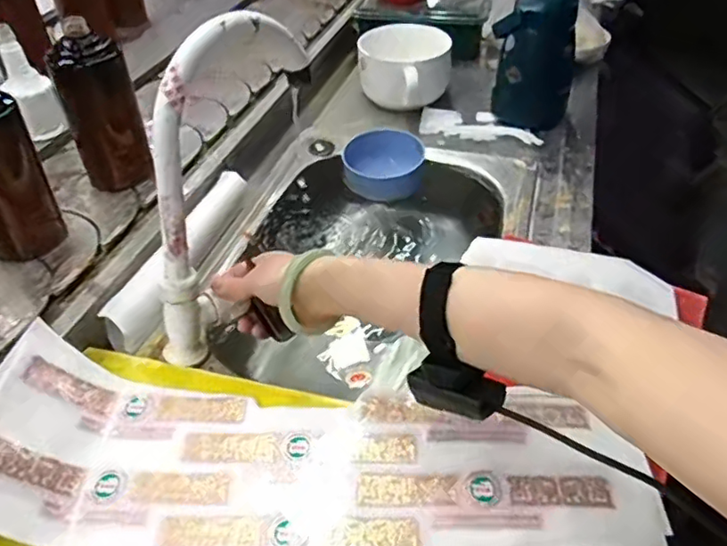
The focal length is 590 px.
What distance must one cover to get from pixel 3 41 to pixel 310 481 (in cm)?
64.7

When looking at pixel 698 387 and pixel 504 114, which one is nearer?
pixel 698 387

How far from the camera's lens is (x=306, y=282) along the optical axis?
1.605 feet

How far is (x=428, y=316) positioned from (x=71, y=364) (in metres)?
0.313

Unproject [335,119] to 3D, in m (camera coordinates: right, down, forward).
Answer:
(-0.045, -0.247, 0.944)

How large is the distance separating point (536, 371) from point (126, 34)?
1041mm

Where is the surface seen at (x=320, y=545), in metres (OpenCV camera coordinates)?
(-0.031, 0.196, 0.427)

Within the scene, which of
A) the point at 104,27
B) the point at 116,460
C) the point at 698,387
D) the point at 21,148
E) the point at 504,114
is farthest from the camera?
the point at 104,27

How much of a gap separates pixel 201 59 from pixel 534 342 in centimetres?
32.0

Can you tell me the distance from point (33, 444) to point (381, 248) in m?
0.402

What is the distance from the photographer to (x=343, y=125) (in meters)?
0.936

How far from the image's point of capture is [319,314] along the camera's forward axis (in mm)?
505

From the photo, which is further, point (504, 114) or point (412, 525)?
point (504, 114)

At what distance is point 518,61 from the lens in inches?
32.94

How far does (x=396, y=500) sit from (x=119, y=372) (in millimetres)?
276

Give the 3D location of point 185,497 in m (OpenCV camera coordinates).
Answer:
(-0.136, 0.172, 0.457)

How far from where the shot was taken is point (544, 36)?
0.808 m

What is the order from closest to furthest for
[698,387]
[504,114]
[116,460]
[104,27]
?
[698,387] < [116,460] < [504,114] < [104,27]

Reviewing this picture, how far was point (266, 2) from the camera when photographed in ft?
4.174

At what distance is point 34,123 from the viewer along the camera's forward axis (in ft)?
2.535

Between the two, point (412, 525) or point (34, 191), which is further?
point (34, 191)

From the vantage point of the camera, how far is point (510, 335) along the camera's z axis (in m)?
0.374

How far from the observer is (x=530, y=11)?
784 mm
